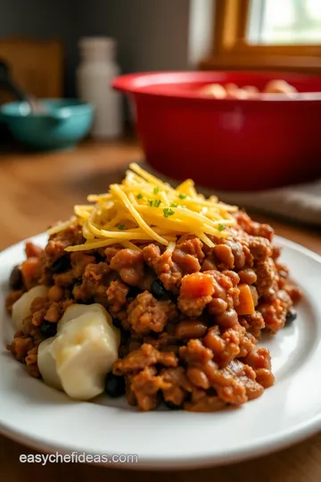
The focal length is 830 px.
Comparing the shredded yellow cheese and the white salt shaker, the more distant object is the white salt shaker.
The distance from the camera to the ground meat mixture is forty-five centimetres.
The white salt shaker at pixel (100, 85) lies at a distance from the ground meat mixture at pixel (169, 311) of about sixty-nine centimetres.
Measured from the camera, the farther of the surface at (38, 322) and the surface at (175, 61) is the surface at (175, 61).
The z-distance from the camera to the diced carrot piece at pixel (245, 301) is forty-seven centimetres.
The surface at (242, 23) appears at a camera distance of one hundred three centimetres.
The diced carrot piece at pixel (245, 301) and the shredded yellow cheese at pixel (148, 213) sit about eight centimetres from each other.
